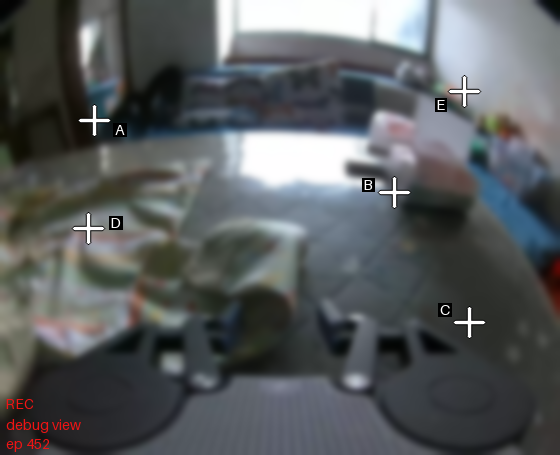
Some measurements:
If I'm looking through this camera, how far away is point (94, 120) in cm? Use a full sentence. From the lens, point (94, 120) is about 236 cm away.
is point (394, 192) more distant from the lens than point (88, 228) Yes
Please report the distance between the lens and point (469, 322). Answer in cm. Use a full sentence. Seen from the camera, point (469, 322) lies at a depth of 18 cm.
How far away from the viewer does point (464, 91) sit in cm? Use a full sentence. Point (464, 91) is at a depth of 157 cm.
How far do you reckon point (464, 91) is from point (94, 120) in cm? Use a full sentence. The actual distance between point (464, 91) and point (94, 120) is close to 401 cm.
